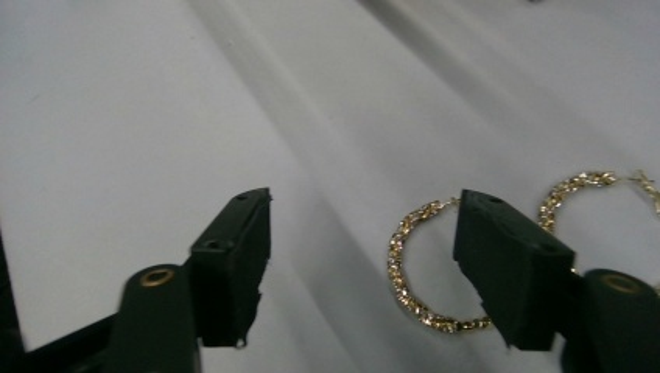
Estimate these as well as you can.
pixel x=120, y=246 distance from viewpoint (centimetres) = 13.7
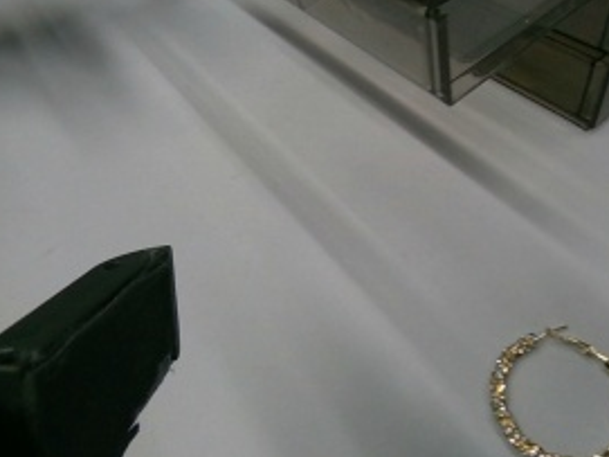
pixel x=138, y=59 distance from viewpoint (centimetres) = 31.9
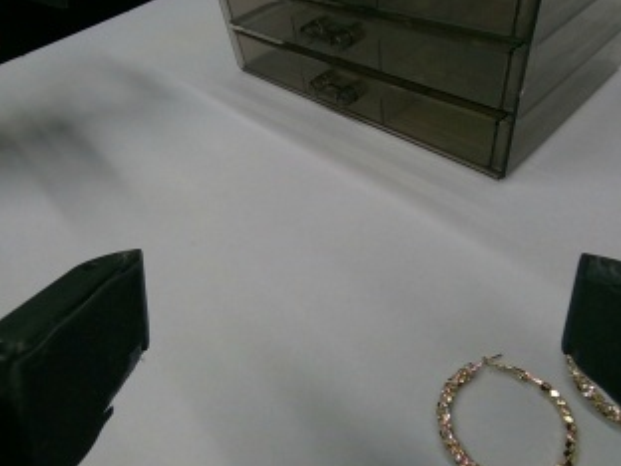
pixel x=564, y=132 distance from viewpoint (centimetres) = 23.6
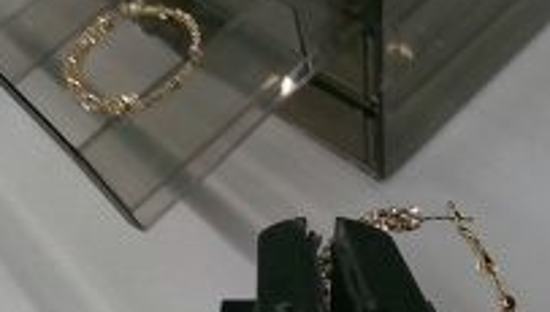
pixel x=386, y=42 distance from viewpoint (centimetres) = 17.1
